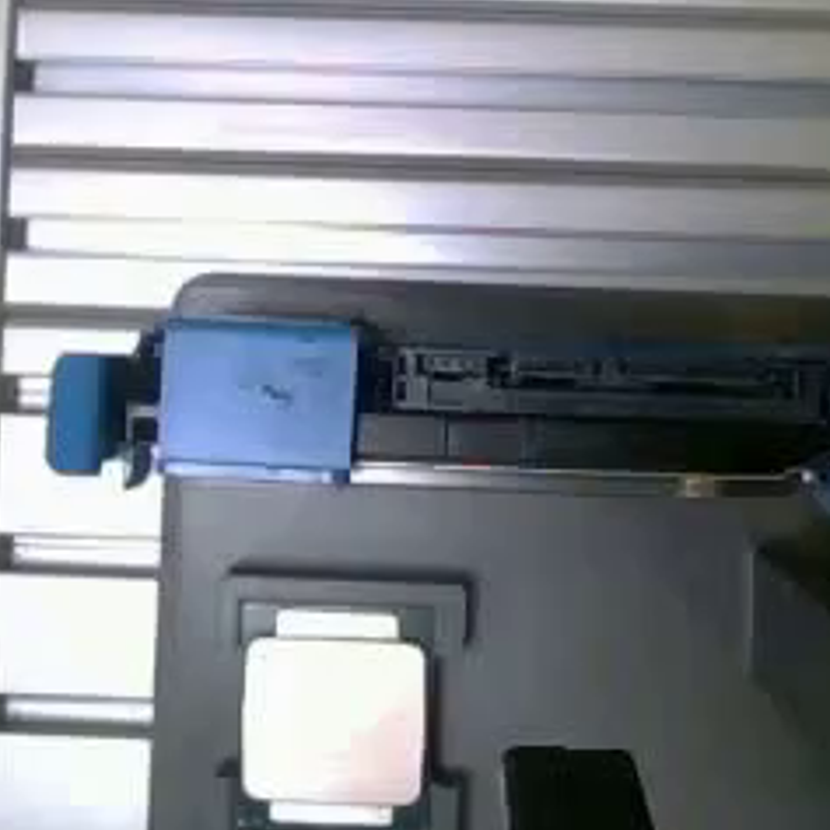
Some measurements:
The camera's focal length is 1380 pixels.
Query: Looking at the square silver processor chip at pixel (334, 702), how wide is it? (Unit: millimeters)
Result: Approximately 42 millimeters
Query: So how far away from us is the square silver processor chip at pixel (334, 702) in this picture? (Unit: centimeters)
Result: Approximately 32.0 centimeters
